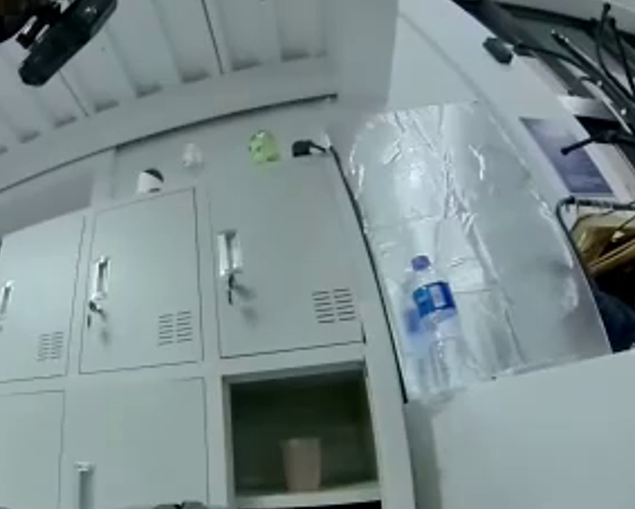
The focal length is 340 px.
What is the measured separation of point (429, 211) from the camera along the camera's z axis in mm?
735

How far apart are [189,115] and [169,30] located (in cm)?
40.0

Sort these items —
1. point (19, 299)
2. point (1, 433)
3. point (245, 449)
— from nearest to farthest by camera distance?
1. point (1, 433)
2. point (19, 299)
3. point (245, 449)

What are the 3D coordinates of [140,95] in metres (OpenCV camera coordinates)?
(-0.812, -0.853, 1.543)

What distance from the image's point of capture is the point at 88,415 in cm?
45.8

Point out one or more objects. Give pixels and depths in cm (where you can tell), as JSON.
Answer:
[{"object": "open door", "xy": [562, 485]}, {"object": "lockers", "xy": [111, 326], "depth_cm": 56.1}, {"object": "cup", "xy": [301, 463], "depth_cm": 55.6}]

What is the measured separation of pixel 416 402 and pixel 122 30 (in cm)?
172.2

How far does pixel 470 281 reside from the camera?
0.648 meters

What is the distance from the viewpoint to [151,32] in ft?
4.347

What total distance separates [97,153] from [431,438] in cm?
177.7

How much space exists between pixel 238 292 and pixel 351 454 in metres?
0.542

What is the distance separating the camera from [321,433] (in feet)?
2.751

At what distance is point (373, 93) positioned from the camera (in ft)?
5.372

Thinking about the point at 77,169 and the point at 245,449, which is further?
the point at 77,169

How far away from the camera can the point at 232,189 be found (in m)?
0.756

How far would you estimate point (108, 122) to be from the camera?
4.898 ft

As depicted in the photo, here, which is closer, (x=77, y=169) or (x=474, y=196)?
(x=474, y=196)

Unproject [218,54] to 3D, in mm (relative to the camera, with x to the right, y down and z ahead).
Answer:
(-392, -964, 1536)
